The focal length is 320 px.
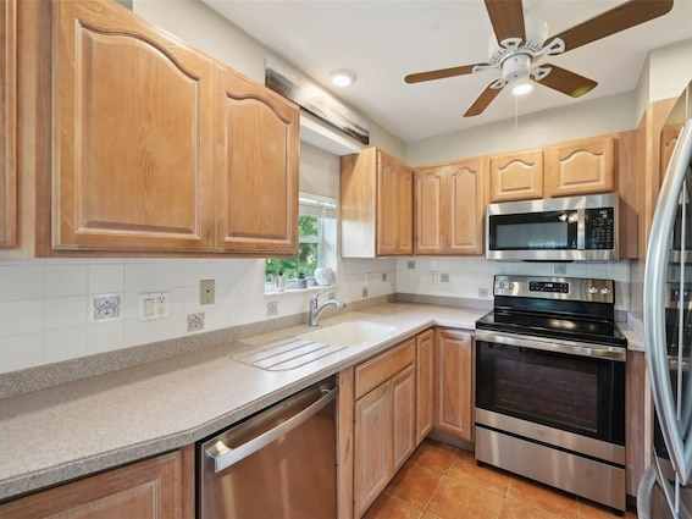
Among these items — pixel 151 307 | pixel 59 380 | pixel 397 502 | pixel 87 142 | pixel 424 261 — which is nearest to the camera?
pixel 87 142

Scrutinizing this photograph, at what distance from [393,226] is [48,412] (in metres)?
2.07

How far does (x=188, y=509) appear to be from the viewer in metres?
0.89

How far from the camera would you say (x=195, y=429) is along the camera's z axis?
87cm

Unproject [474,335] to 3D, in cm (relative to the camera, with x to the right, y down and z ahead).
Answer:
(86, 50, 206)

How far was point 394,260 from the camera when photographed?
313 centimetres

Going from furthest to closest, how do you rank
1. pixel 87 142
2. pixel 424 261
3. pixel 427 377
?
pixel 424 261
pixel 427 377
pixel 87 142

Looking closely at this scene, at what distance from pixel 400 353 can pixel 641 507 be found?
1.14 metres

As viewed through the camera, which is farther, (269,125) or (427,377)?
(427,377)

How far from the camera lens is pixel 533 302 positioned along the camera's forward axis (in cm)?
233

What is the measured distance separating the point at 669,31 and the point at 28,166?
268 centimetres

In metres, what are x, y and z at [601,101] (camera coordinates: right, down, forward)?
(1.83, -1.13, 2.17)

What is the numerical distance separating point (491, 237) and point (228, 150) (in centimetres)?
182

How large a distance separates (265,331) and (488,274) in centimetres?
187

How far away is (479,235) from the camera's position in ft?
7.76

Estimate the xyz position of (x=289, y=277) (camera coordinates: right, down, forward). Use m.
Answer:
(-0.38, 0.13, 2.19)

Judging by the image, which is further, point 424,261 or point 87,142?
point 424,261

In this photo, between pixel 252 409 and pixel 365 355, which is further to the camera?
pixel 365 355

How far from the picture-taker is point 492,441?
77.6 inches

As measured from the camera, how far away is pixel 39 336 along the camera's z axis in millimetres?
1111

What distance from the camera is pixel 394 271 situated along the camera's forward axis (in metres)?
3.12

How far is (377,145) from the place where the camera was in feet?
8.83

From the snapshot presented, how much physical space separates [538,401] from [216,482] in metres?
1.76
